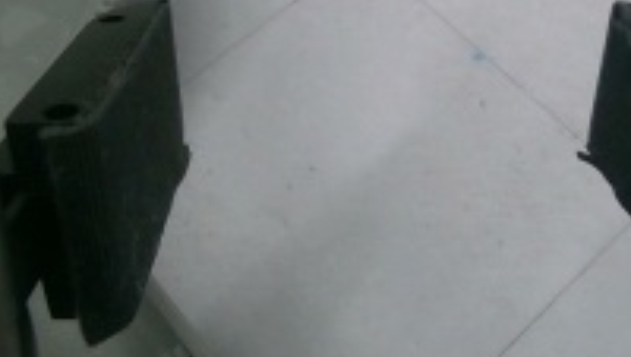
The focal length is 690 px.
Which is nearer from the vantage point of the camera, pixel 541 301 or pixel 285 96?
pixel 541 301

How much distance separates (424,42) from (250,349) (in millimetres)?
81

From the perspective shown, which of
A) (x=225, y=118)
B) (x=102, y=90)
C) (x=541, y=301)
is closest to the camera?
(x=102, y=90)

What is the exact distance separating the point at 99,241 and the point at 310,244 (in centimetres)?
7.4

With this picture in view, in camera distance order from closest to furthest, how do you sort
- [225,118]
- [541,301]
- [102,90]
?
[102,90]
[541,301]
[225,118]

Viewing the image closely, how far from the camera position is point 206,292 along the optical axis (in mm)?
150

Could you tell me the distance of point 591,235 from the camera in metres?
0.145

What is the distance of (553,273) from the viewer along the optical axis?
143 mm

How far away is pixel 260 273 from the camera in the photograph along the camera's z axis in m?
0.150

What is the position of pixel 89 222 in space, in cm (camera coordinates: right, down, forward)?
(-2.6, 0.5, 8.0)

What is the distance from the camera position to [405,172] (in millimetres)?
154

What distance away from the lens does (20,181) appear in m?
0.079

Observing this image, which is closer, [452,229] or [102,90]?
[102,90]

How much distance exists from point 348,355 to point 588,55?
88 millimetres

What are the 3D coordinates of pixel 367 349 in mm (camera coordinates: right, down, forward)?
(11, 34, 143)

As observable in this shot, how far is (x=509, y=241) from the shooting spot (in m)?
0.147

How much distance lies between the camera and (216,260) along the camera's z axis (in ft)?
0.500

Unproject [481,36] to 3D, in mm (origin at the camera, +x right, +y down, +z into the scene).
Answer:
(40, -35, 163)

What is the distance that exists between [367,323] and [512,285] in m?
0.031

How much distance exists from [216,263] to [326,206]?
0.027 meters

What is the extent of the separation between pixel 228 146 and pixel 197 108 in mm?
13

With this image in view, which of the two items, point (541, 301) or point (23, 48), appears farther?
point (23, 48)

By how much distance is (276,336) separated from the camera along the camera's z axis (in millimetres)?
146
